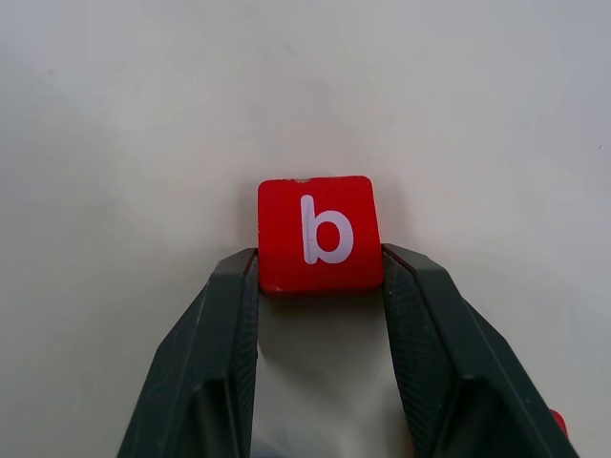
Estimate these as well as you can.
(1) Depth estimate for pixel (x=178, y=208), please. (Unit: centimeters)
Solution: ~12.4 centimeters
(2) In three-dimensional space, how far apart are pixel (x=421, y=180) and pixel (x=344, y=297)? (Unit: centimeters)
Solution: ~4.8 centimeters
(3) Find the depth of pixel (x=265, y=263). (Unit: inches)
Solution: ~3.8 inches
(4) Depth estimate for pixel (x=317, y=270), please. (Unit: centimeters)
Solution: ~9.6 centimeters
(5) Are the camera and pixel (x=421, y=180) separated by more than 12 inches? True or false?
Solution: false
